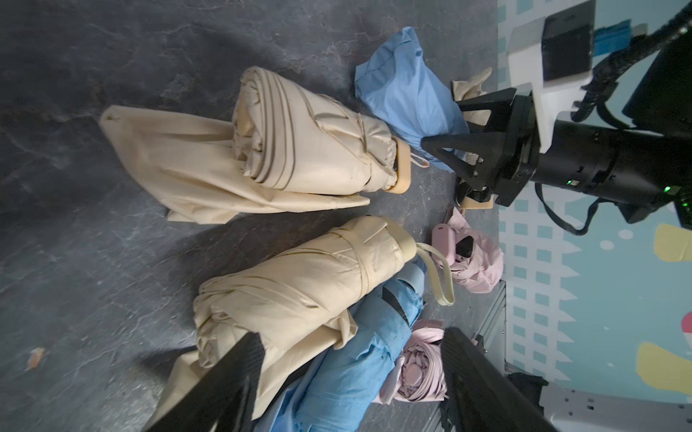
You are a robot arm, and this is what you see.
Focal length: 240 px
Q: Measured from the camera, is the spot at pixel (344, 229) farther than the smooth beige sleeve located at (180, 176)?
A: Yes
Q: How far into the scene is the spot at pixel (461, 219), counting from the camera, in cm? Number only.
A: 40.5
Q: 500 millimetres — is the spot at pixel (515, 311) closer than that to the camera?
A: No
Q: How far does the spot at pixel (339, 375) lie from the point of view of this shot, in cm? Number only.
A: 19.6
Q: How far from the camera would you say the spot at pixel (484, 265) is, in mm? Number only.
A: 379
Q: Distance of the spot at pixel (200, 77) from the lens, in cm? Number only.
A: 14.6
